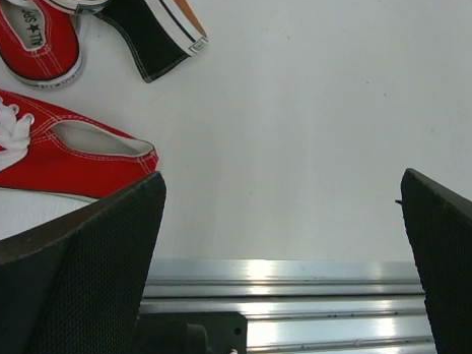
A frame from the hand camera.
- Would a rightward sideways sweep of the gripper, in the camera's view, be the direction that could clip the red shoe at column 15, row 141? Return JSON.
- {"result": "no"}
- From the wrist camera's view, which side of the red shoe faces away from the gripper: right or left? Return JSON.
- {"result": "left"}
